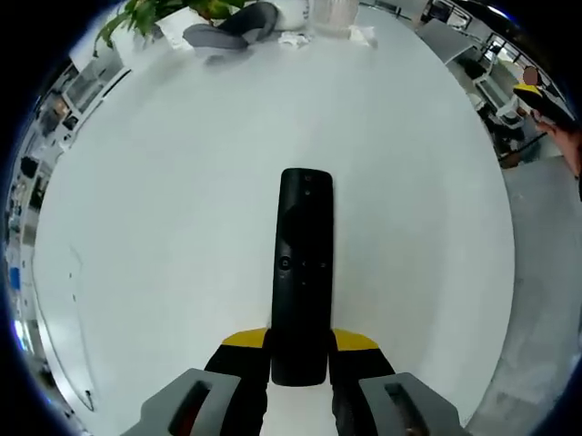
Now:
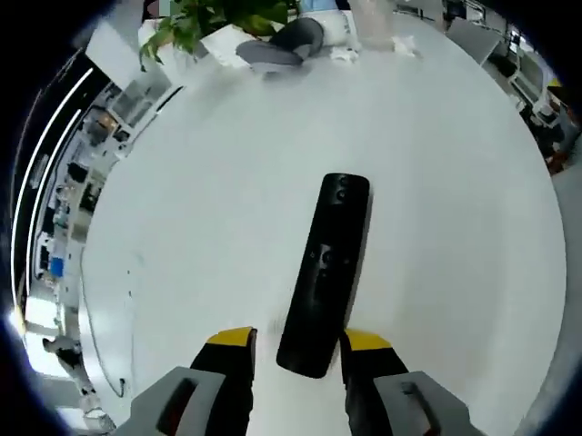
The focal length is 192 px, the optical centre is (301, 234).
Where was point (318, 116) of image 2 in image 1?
[256, 104]
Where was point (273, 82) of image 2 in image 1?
[217, 66]
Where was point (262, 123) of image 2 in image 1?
[199, 110]
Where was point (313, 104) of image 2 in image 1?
[253, 91]
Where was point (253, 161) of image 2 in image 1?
[184, 152]
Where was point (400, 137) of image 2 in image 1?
[341, 128]
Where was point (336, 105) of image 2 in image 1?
[277, 92]
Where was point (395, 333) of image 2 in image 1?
hidden
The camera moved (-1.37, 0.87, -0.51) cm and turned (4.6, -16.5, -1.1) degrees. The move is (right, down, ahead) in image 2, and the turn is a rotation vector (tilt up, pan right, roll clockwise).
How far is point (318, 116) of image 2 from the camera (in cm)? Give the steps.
In image 1: (256, 104)
Lens distortion: too large to triangulate
Estimated depth ≈ 18.4 cm
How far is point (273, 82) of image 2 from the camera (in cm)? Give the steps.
In image 1: (217, 66)
Lens distortion: too large to triangulate
Estimated depth ≈ 23.4 cm
